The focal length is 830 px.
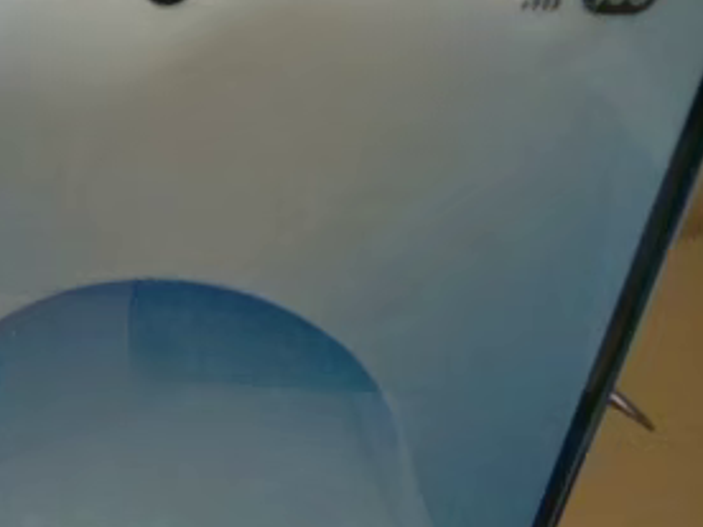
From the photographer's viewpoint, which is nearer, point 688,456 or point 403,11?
point 403,11

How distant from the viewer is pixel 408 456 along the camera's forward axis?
80mm

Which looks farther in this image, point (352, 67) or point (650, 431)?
point (650, 431)

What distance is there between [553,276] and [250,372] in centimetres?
2.6

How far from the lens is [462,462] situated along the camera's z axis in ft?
0.265

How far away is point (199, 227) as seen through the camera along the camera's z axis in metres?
0.065

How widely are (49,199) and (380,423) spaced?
1.42 inches

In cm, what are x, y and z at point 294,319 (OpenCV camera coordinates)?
(-0.5, 0.5, 7.0)

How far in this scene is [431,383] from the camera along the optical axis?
76 millimetres

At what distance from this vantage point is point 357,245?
6.8cm

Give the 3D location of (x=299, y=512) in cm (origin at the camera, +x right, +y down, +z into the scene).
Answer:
(-0.5, 2.5, 8.2)

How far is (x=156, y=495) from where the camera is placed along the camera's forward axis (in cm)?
7.8

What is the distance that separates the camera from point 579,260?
0.072 meters

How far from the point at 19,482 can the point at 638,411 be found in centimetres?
88.6

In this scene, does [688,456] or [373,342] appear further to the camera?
[688,456]

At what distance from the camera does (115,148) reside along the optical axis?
0.061 metres

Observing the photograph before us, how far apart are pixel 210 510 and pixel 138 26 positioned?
0.047m

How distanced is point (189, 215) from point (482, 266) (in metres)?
0.024

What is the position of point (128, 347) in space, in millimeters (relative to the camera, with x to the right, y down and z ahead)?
(-19, 7, 70)

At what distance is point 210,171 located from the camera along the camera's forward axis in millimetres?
63
